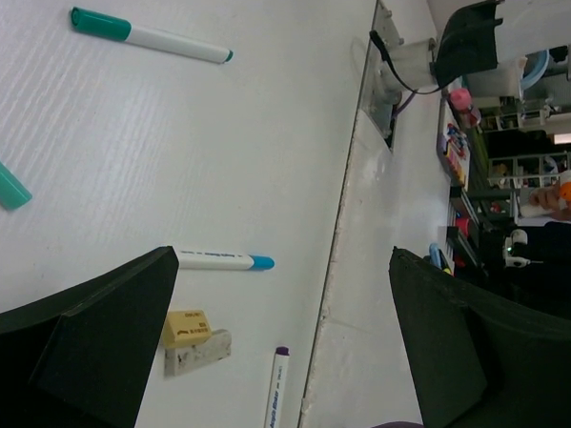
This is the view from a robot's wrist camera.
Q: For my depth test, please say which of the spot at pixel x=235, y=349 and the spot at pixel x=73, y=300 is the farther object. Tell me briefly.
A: Probably the spot at pixel x=235, y=349.
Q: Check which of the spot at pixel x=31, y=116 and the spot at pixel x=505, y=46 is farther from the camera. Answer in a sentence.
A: The spot at pixel x=505, y=46 is farther.
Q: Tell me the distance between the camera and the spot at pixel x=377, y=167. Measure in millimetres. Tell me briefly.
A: Looks like 555 millimeters.
